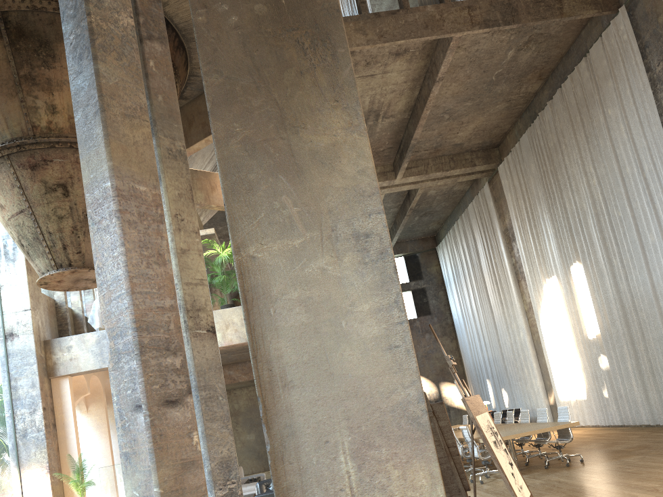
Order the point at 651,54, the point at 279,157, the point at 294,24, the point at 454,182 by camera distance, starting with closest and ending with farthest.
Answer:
the point at 279,157 < the point at 294,24 < the point at 651,54 < the point at 454,182

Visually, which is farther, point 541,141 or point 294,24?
point 541,141

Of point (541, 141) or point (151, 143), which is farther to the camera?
point (541, 141)

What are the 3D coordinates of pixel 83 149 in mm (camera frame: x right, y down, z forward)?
(-1462, -575, 3611)

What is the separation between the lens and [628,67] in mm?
12986

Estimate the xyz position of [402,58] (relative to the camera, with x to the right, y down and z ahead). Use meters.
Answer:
(1.64, -4.32, 14.39)

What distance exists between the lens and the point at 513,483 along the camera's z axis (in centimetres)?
378

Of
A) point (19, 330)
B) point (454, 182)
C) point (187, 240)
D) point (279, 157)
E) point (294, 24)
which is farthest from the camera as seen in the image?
point (454, 182)

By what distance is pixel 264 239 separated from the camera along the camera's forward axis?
13.6 ft

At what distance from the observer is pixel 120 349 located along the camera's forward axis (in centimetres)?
321

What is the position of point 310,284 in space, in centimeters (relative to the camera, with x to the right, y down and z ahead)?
(-14, 25, 406)

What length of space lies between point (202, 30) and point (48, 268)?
3.37 meters

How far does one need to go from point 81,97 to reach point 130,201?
0.75 metres

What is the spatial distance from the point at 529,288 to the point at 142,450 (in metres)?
17.5

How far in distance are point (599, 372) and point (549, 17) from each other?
28.5ft

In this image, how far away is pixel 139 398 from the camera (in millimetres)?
3049

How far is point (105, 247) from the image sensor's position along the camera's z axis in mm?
3373

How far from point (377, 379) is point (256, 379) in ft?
2.64

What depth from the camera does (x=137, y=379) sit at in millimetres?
3073

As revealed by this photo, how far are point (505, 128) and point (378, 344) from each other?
1656 cm

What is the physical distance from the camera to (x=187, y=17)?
283 inches

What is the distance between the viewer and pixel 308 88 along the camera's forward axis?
449 cm

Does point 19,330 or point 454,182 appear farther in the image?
point 454,182
